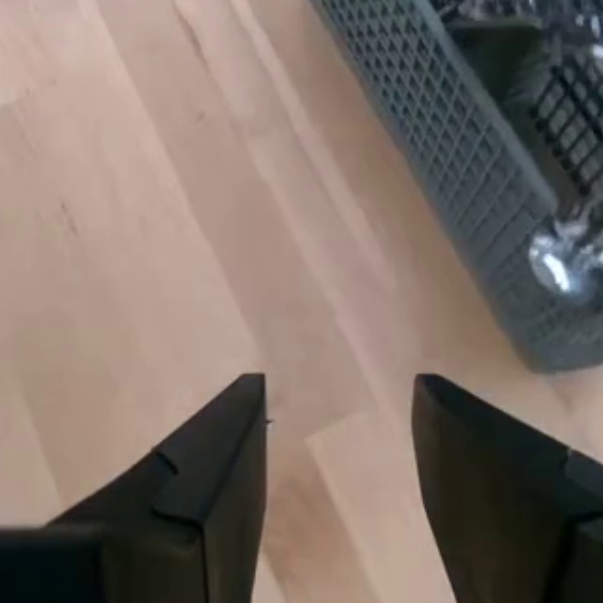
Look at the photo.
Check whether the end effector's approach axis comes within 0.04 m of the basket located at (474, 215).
no

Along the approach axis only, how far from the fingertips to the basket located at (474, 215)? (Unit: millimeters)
218 mm

